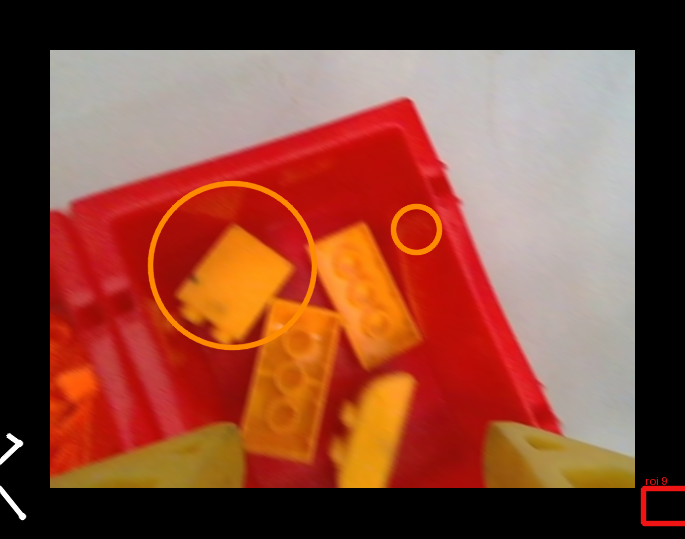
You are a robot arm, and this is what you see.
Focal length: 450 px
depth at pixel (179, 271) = 7.6 inches.
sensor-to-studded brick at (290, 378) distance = 7.5 inches.
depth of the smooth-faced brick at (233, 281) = 7.2 inches.
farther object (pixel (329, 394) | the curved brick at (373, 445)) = Pixel (329, 394).
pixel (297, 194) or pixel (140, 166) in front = Pixel (297, 194).
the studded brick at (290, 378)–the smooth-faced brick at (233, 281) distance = 1.9 inches.
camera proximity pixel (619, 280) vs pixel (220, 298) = Pixel (220, 298).
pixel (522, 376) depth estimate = 6.0 inches.
